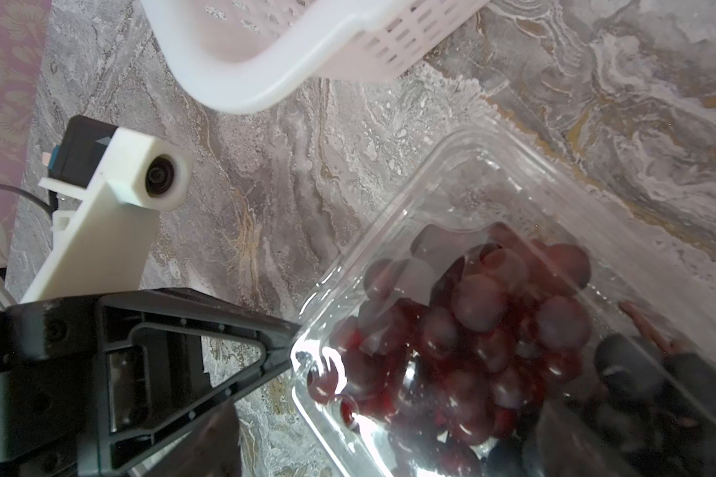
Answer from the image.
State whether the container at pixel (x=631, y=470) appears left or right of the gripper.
Right.

